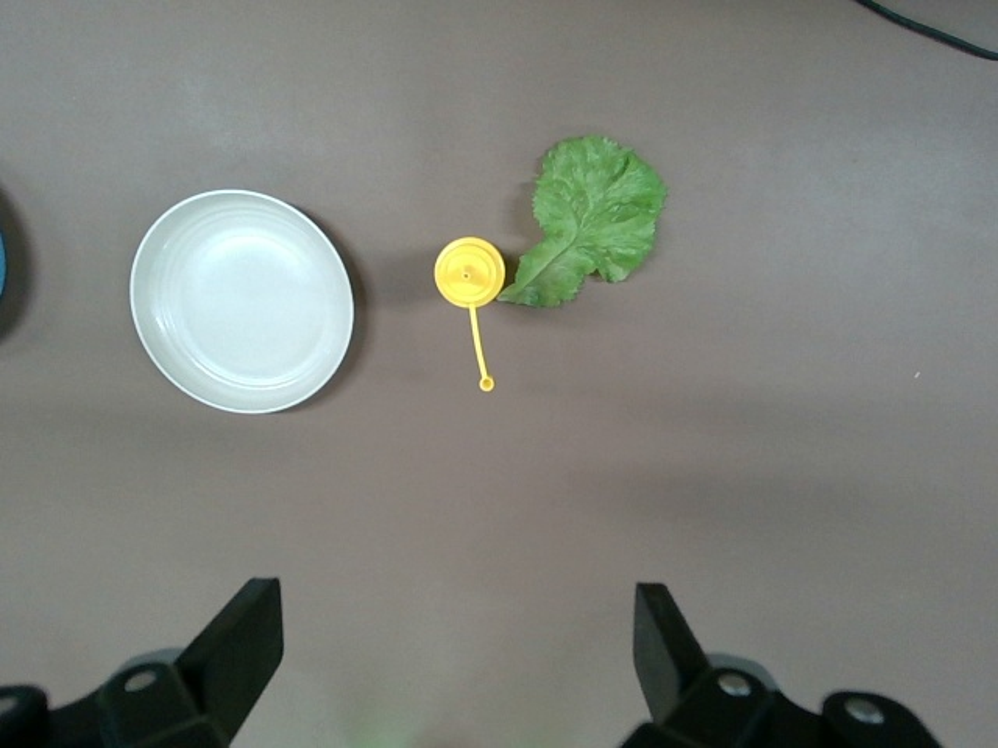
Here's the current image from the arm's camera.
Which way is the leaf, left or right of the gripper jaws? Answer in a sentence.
Compared with the jaws, the leaf is off to the right.
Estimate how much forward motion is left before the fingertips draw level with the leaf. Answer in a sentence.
The gripper's remaining advance to be level with the leaf is 14.9 inches.
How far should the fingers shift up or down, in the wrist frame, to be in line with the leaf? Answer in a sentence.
The up/down move of the end effector in its own frame that lines it up with the leaf is 6.8 inches up.
